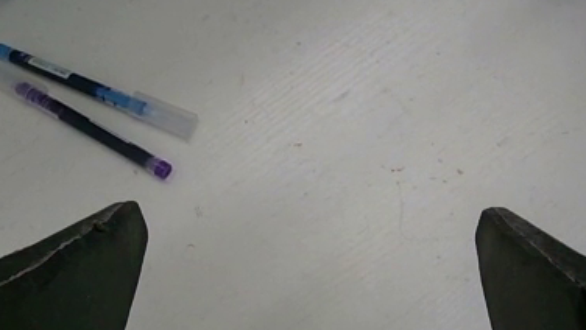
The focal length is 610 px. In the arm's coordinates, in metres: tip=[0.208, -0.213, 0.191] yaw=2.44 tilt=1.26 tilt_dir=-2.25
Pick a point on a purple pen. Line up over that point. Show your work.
Purple pen: pixel (92, 126)
Going straight down, the gripper lands at: (344, 308)
Gap right in the picture ~ -0.145 m
Gap up in the picture ~ 0.102 m
Picture right, in the arm's axes = (cos(yaw), sin(yaw)) = (cos(2.44), sin(2.44)) = (-0.764, 0.645)
Picture up, in the arm's axes = (-sin(yaw), cos(yaw)) = (-0.645, -0.764)
Move = gap right * picture right + gap up * picture up = -0.145 * (-0.764, 0.645) + 0.102 * (-0.645, -0.764) = (0.045, -0.171) m
New position = tip + move = (0.208, -0.213) + (0.045, -0.171) = (0.253, -0.384) m
Length of the move = sqrt(0.045**2 + (-0.171)**2) = 0.177 m
Lined up before moving (within 0.02 m)? 0.177 >= 0.02, so no
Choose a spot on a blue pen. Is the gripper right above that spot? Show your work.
Blue pen: pixel (92, 87)
Going straight down, the gripper lands at: (344, 308)
Gap right in the picture ~ -0.148 m
Gap up in the picture ~ 0.126 m
Picture right, in the arm's axes = (cos(yaw), sin(yaw)) = (cos(2.44), sin(2.44)) = (-0.764, 0.645)
Picture up, in the arm's axes = (-sin(yaw), cos(yaw)) = (-0.645, -0.764)
Move = gap right * picture right + gap up * picture up = -0.148 * (-0.764, 0.645) + 0.126 * (-0.645, -0.764) = (0.032, -0.192) m
New position = tip + move = (0.208, -0.213) + (0.032, -0.192) = (0.240, -0.405) m
Length of the move = sqrt(0.032**2 + (-0.192)**2) = 0.195 m
Lined up (within 0.02 m)? 0.195 >= 0.02, so no
